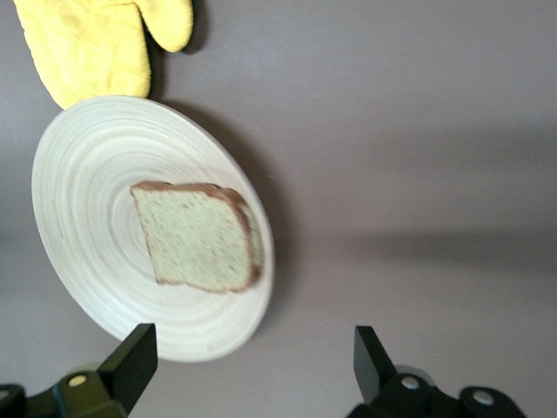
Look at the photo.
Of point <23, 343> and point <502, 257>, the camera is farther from point <23, 343>.
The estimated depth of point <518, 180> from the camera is 256 millimeters.
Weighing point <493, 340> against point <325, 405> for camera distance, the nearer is point <493, 340>.
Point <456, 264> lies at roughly 291 millimeters from the camera.
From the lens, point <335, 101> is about 282 millimeters away.
